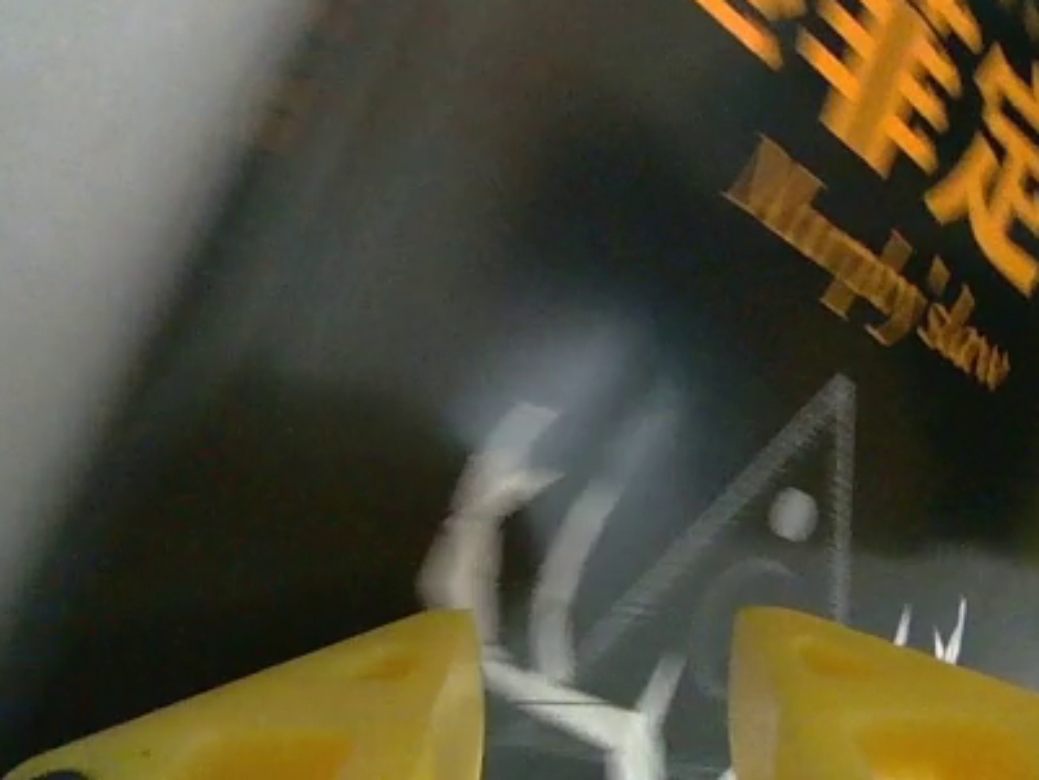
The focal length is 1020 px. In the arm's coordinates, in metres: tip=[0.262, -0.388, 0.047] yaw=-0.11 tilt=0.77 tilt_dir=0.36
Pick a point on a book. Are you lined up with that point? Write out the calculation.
Book: pixel (540, 286)
Spot straight below the gripper: (514, 599)
Offset right in the picture ≈ 0.005 m
Offset up in the picture ≈ 0.032 m
Picture right, in the arm's axes = (cos(yaw), sin(yaw)) = (cos(-0.11), sin(-0.11)) = (0.994, -0.110)
Picture up, in the arm's axes = (-sin(yaw), cos(yaw)) = (0.110, 0.994)
Move = offset right * picture right + offset up * picture up = 0.005 * (0.994, -0.110) + 0.032 * (0.110, 0.994) = (0.008, 0.031) m
New position = tip + move = (0.262, -0.388) + (0.008, 0.031) = (0.270, -0.357) m
Distance to move = sqrt(0.008^2 + 0.031^2) = 0.032 m
Lined up (within 0.02 m)? 0.032 >= 0.02, so no
